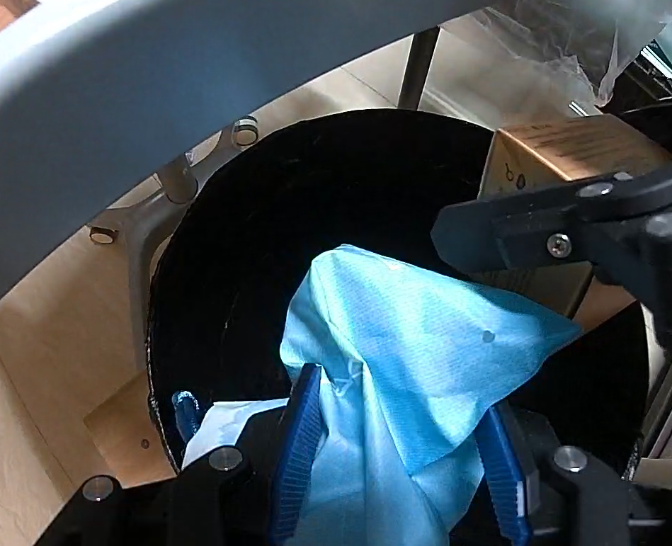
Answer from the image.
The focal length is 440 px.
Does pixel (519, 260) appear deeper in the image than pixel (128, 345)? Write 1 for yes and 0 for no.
0
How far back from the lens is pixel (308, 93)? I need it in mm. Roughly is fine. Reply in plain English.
The camera is 1110 mm from pixel (308, 93).
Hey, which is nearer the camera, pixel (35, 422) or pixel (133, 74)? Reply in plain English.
Pixel (133, 74).
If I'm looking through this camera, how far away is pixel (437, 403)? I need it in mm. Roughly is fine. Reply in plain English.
90 mm from the camera.
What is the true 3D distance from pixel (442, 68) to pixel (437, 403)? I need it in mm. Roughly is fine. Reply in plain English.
I get 1236 mm.
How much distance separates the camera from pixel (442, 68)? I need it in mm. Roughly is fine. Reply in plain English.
Roughly 1127 mm.
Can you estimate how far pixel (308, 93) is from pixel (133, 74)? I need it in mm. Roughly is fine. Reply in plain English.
Somewhere around 1149 mm.
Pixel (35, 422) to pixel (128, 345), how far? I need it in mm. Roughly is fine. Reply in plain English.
They're about 291 mm apart.
